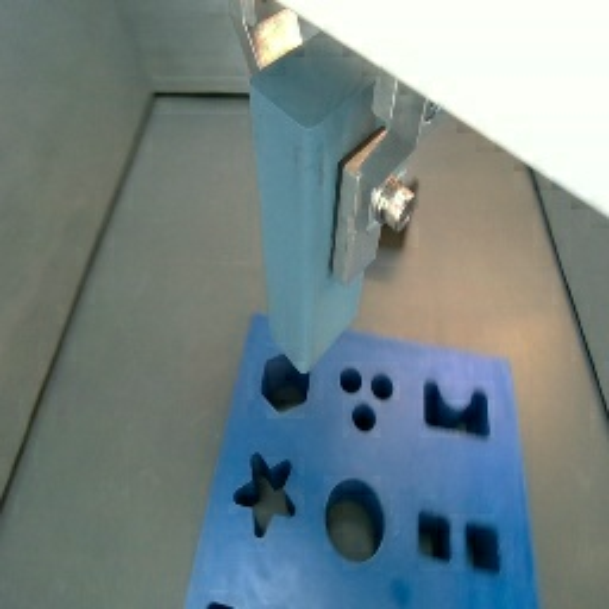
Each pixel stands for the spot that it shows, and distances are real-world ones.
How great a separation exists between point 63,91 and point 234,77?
23.2 centimetres

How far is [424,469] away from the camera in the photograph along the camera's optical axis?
278 mm

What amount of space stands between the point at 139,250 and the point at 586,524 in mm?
488

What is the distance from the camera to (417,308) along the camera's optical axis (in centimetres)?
40.1

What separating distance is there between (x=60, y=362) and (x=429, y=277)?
40.2 cm

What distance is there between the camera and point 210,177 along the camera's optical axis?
502mm

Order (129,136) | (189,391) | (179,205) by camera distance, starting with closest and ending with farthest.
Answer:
(189,391), (179,205), (129,136)

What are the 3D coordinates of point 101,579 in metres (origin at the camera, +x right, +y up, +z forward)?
(-0.158, -0.164, 0.296)

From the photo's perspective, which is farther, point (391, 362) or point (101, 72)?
point (101, 72)

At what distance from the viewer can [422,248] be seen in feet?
1.434

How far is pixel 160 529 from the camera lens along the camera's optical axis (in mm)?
311

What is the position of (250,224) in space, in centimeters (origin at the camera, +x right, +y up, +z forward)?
(-5.7, 7.6, 46.2)

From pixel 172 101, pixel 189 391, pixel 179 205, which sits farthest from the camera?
pixel 172 101

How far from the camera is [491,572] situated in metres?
0.254

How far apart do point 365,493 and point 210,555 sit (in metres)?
0.119

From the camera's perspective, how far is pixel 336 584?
24.7 cm

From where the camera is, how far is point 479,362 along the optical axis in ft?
1.033

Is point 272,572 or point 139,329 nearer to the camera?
point 272,572

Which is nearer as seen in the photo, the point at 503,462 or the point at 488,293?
the point at 503,462

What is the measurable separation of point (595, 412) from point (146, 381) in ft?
1.412

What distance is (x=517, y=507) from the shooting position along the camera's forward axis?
0.867 ft

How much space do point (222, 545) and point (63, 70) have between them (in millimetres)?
469

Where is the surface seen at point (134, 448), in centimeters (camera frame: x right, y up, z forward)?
(-15.0, -9.8, 34.2)
